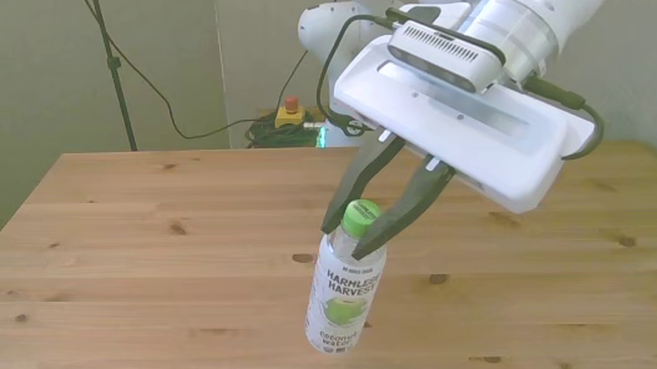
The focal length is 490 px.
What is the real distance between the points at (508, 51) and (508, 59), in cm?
0.6
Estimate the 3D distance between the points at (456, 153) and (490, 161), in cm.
2.5
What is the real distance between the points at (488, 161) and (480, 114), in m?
0.043
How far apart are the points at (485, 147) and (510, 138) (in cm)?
1.8
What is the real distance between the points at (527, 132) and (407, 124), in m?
0.090
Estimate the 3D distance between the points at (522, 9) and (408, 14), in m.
0.094
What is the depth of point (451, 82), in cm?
39.6
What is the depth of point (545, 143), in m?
0.341
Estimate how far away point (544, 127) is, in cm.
34.6
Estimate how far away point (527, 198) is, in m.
0.345
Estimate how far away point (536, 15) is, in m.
0.368
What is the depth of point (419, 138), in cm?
39.1
